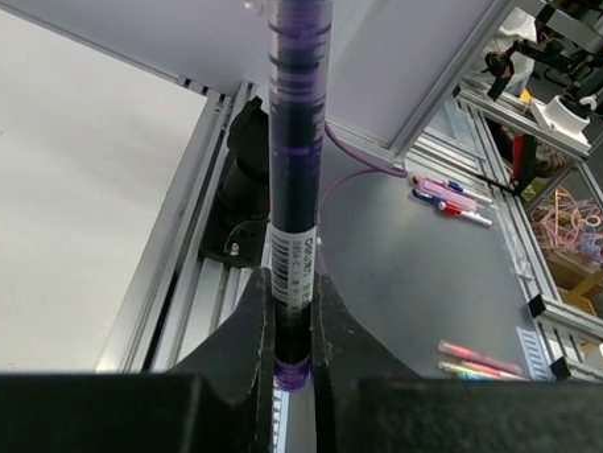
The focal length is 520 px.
I want to know how far the spot at 432,21 is from the camera.
=> about 77.0 centimetres
How far does the camera sit from the spot at 268,204?
=> about 61.0 centimetres
Estimate how far the spot at 375,185 lies from the spot at 268,204 in the physical scene.
=> about 26.6 centimetres
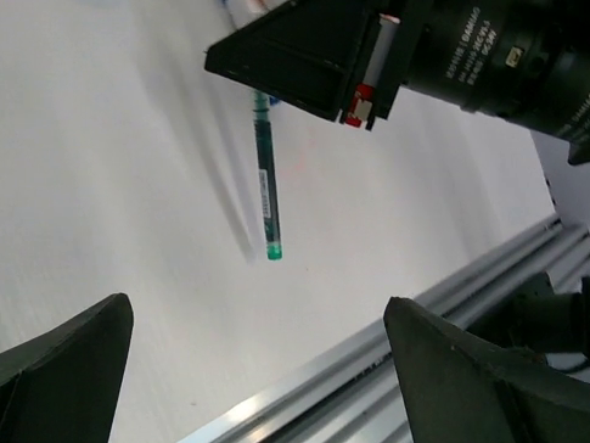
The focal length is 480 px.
I want to know how far the spot at 459,420 is from the camera.
=> about 9.6 centimetres
How far does the camera sit from the spot at 40,11?
=> about 25.7 centimetres
Estimate how far the spot at 459,420 lies from the spot at 383,129 in the physical scene.
=> about 37.7 centimetres
